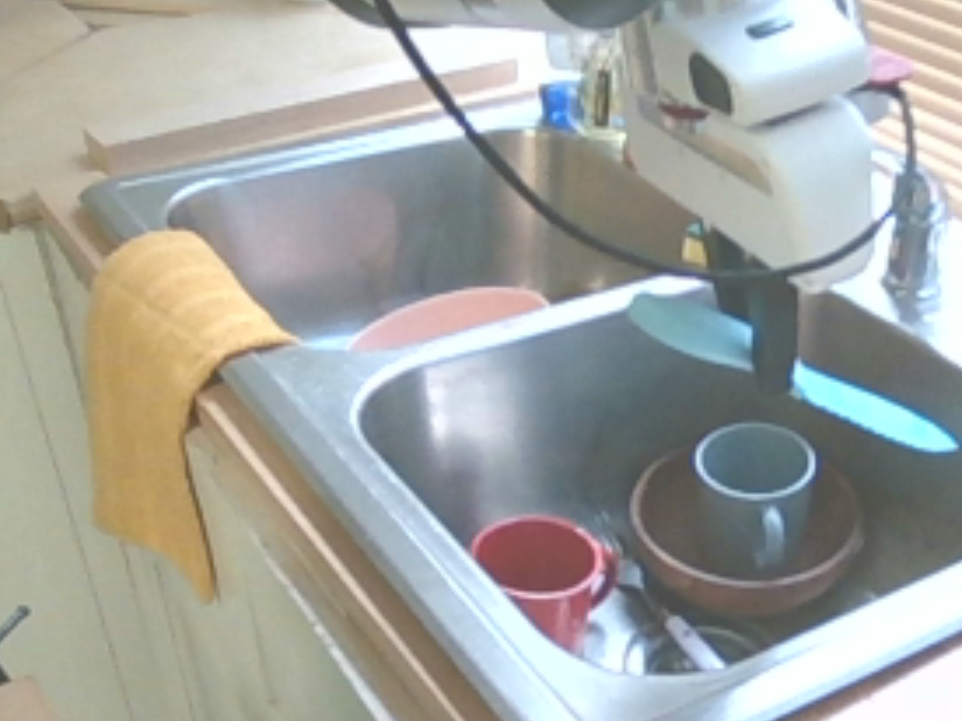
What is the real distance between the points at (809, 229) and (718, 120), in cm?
6.4
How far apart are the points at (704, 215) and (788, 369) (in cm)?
9.3
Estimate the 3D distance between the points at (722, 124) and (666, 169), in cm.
11.6
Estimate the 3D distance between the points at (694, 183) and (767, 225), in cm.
7.7
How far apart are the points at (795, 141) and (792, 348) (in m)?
0.161
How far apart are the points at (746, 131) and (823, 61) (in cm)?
4.2
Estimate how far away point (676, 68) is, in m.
0.601
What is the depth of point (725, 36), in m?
0.583
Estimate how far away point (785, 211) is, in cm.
59.4
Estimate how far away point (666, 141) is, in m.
0.701
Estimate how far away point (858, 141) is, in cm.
58.8
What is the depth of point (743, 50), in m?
0.576
